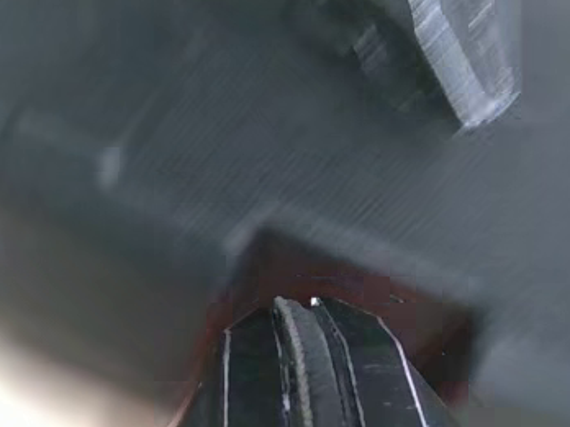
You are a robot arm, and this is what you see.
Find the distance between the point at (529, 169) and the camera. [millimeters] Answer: 108 mm
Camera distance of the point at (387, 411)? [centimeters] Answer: 6.6 cm
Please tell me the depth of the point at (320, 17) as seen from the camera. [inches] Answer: 4.6 in
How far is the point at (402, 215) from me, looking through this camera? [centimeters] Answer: 9.4 cm
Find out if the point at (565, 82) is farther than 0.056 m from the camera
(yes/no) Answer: yes
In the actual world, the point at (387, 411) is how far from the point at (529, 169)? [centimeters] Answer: 5.8 cm
